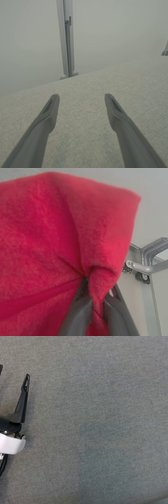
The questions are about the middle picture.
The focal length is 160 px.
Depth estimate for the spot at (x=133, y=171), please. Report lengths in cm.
55.7cm from the camera.

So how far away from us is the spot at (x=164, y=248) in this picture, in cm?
Somewhere near 87.5cm.

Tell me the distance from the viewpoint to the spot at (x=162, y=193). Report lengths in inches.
The camera is 24.2in from the spot at (x=162, y=193).

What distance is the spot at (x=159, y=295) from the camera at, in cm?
Roughly 76.0cm from the viewpoint.

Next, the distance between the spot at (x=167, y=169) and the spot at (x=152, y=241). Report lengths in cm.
Roughly 40.3cm.

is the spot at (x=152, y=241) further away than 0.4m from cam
yes

